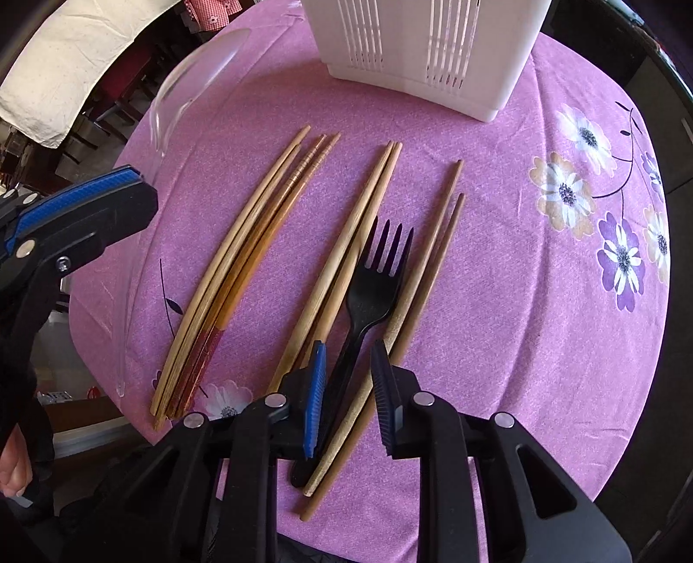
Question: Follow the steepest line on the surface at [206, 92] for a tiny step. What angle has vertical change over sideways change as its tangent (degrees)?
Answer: 0

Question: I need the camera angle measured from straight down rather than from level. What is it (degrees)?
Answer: 11

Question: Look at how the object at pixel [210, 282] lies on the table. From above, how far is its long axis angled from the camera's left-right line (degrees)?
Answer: 59

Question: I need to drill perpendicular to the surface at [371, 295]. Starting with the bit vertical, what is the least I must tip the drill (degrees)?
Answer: 2

